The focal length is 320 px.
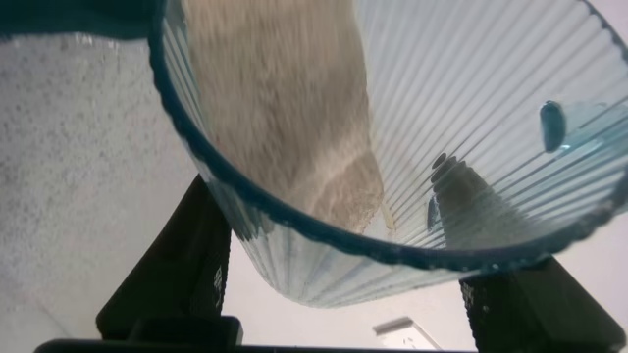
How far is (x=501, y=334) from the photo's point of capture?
80 millimetres

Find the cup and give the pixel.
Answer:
(471, 117)

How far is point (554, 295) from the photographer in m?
0.07

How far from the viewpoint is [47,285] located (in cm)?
36.8

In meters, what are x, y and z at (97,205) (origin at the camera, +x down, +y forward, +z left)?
(0.026, 0.318, 0.215)

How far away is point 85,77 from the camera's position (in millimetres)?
190

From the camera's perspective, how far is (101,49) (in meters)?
0.18

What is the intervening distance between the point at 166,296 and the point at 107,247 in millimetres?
433

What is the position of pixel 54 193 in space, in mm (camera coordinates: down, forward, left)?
(11, 250, 204)

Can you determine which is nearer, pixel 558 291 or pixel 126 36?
pixel 558 291

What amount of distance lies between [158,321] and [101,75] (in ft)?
0.63

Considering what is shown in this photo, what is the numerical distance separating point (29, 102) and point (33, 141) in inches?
1.33

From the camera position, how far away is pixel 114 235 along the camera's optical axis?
1.350 feet

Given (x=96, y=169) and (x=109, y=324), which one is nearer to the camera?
(x=109, y=324)

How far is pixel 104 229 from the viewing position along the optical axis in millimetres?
374

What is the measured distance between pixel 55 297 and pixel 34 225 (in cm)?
21.6

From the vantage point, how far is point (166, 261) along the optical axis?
7.5 cm

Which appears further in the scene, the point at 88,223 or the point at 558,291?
the point at 88,223
